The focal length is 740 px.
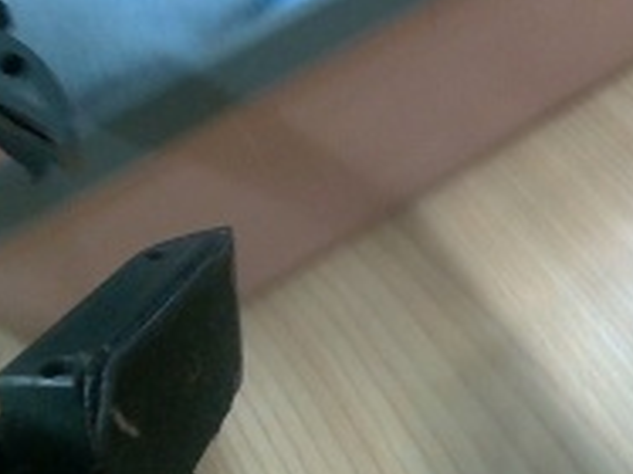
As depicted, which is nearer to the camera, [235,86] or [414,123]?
[235,86]

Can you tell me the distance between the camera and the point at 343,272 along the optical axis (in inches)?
8.82

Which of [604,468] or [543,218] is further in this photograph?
[543,218]

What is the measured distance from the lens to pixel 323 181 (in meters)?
0.203

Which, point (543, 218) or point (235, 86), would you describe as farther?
point (543, 218)

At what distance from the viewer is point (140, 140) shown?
0.164 m

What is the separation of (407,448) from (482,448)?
1.9 centimetres

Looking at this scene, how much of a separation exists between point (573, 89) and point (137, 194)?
0.135 meters

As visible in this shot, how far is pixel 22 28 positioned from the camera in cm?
21.2

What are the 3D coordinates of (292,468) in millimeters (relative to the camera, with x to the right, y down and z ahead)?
(-5, 60, 195)

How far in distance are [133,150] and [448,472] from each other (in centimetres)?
10.5

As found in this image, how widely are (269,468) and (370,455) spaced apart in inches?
1.08

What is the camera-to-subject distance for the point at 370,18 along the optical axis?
0.165 metres

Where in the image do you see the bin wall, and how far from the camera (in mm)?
(411, 103), 196 mm

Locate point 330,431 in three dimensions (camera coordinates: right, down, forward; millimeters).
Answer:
(4, 52, 197)

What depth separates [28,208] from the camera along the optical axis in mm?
165

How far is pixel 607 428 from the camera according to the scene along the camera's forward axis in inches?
6.75

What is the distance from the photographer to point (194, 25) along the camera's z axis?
0.198 metres
